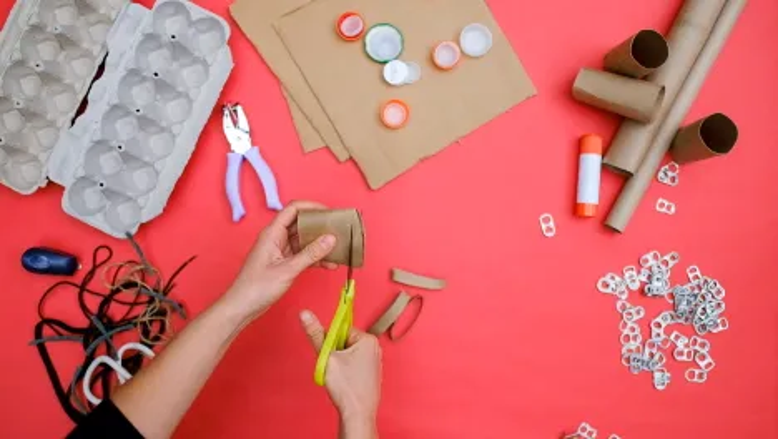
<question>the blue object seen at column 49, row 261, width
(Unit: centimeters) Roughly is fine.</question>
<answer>3 centimeters.</answer>
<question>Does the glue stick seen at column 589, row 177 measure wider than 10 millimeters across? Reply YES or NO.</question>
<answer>YES.</answer>
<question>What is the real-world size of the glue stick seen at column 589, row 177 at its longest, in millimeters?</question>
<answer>97 millimeters.</answer>
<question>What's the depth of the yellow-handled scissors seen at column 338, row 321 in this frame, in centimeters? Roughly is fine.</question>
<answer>108 centimeters.</answer>
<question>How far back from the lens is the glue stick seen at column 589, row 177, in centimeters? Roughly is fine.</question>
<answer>123 centimeters.</answer>
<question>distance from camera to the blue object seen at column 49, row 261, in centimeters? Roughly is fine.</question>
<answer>122 centimeters.</answer>
